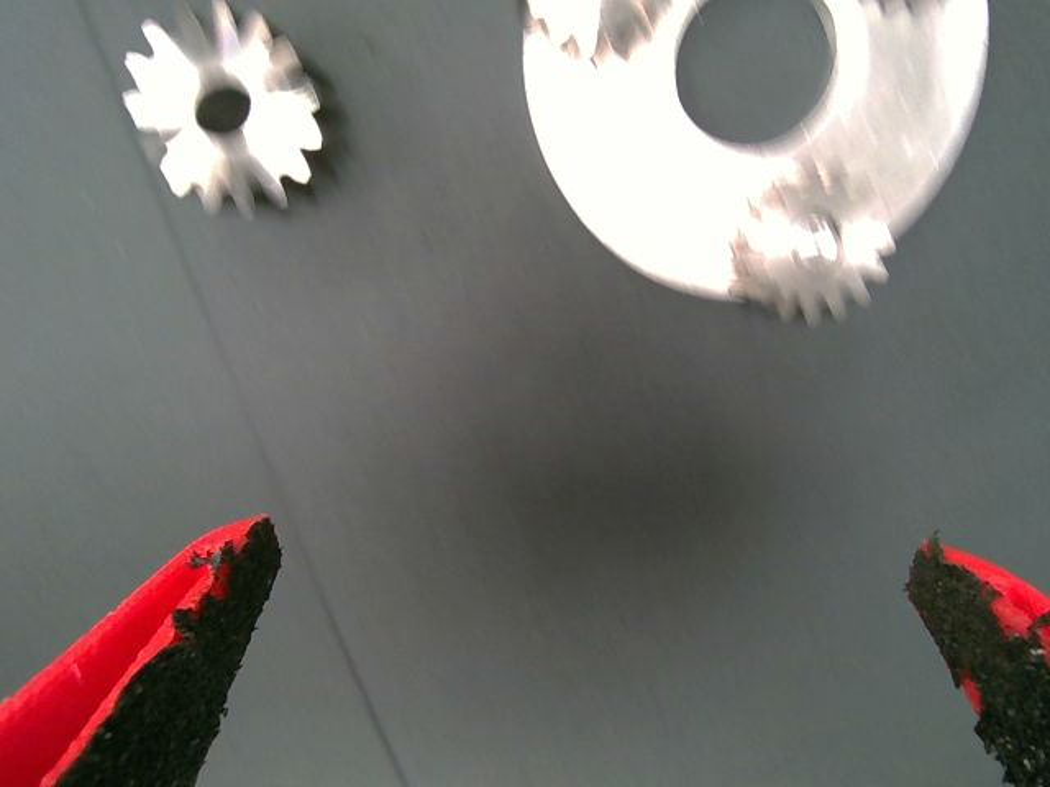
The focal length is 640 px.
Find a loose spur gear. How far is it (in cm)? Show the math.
Location: (223, 112)
Opposite edges: (163, 141), (301, 69)
Size in pixels = sqrt((301 - 163)^2 + (141 - 69)^2) = 156 px
Physical size ≈ 4.3 cm
Depth = focal length * physical size / size in pixels = 640 * 4.3 / 156 = 17.6 cm
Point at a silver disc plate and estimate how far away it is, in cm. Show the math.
Location: (648, 230)
Opposite edges: (542, 149), (960, 149)
Size in pixels = 960 - 542 = 418 px
Physical size ≈ 13.6 cm
Depth = focal length * physical size / size in pixels = 640 * 13.6 / 418 = 20.8 cm
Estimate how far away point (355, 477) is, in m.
0.23
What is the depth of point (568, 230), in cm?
21.3
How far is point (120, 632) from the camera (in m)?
0.07
